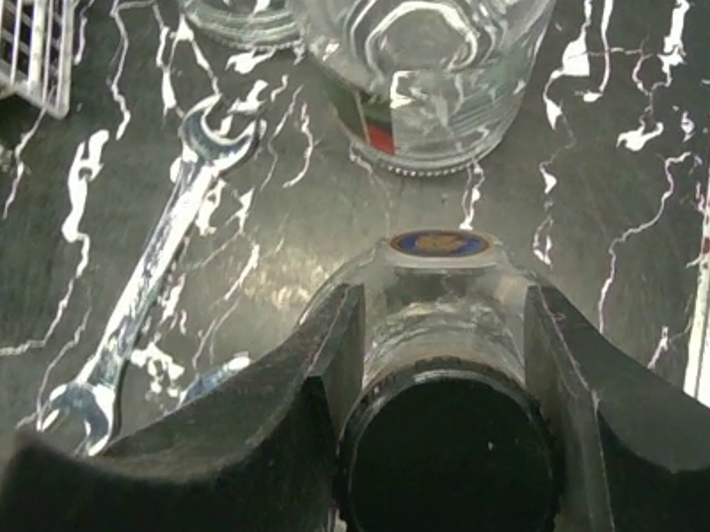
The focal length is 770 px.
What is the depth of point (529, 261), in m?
0.356
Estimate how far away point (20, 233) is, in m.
0.349
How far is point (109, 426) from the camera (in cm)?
33.3
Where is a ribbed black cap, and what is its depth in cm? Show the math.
Pixel: (449, 467)
Endpoints: (338, 476), (560, 476)
Apparent size = 560 - 338 = 222 px
True size ≈ 2.7 cm
Depth = focal length · true size / apparent size = 770 · 2.7 / 222 = 9.4 cm
